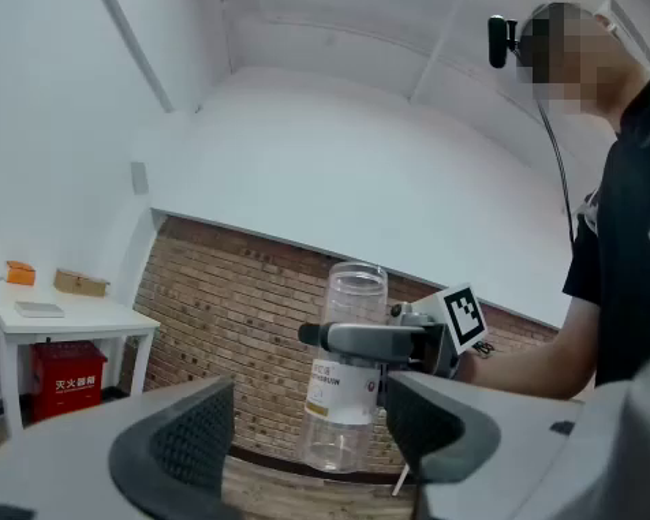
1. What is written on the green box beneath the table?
The box is red, not green; it reads 灭火器箱.
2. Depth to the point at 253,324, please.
1157 mm
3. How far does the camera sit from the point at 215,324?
1130 mm
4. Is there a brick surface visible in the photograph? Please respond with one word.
Yes
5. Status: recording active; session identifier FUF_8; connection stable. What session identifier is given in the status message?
FUF_8
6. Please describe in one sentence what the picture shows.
A person in a dark short-sleeved top uses a gripper bearing a black-and-white square marker to hold a clear bottle, in a white-walled room with a table at the left.
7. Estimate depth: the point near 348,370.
167 mm
